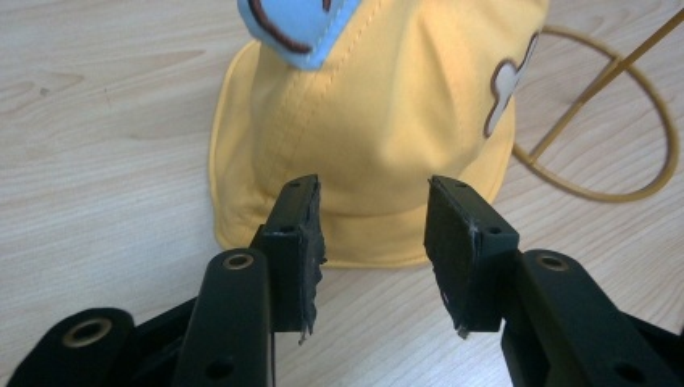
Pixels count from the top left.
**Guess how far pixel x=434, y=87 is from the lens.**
The depth is 0.133 metres.

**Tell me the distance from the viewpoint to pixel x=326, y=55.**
Roughly 0.113 metres from the viewpoint.

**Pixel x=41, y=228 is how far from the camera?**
0.171 metres.

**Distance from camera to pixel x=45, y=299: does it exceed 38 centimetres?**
No.

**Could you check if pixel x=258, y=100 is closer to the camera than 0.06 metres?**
No.

